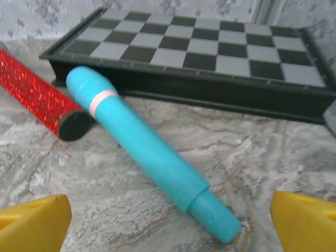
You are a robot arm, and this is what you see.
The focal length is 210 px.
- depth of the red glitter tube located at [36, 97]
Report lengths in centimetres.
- 21.7 centimetres
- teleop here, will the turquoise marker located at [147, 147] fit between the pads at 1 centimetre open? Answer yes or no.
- no
